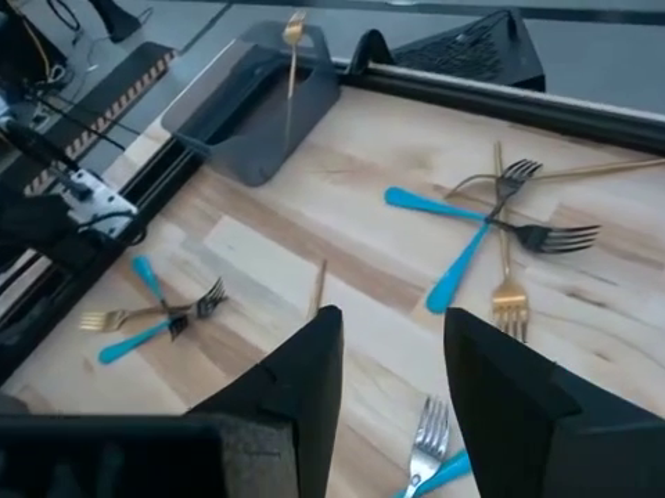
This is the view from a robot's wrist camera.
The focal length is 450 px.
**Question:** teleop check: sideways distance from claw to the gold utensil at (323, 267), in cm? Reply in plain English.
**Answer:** The arm's lateral step to align the jaws with the gold utensil at (323, 267) is 4cm to the left.

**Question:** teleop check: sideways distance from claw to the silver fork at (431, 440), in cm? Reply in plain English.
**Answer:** The arm's lateral step to align the jaws with the silver fork at (431, 440) is 4cm to the right.

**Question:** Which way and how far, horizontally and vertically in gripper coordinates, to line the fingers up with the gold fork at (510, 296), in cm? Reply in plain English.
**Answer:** The alignment correction needed for the gold fork at (510, 296) in the gripper's own frame is 11cm to the right and 10cm down.

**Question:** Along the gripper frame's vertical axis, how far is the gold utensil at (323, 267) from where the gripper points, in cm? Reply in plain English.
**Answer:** The up/down offset of the gold utensil at (323, 267) from the tool axis, in the gripper's frame, is 11cm down.

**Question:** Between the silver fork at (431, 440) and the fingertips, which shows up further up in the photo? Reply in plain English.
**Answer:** The fingertips are further up in the photo.

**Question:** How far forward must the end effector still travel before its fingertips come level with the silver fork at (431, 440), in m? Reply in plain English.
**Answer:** The fingertips would come level with the silver fork at (431, 440) after a forward move of 0.16m.

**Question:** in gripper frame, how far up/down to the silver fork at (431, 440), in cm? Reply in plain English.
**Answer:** In gripper coordinates, the vertical correction needed to align with the silver fork at (431, 440) is 18cm down.

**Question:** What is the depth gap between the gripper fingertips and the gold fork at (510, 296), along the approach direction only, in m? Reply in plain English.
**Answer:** Along the tool axis, the gold fork at (510, 296) sits beyond the tool tip by 0.22m.

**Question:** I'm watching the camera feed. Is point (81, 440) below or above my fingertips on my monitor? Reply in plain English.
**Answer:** Point (81, 440) appears below the fingertips in the image.

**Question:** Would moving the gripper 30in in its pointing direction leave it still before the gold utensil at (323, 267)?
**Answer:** no

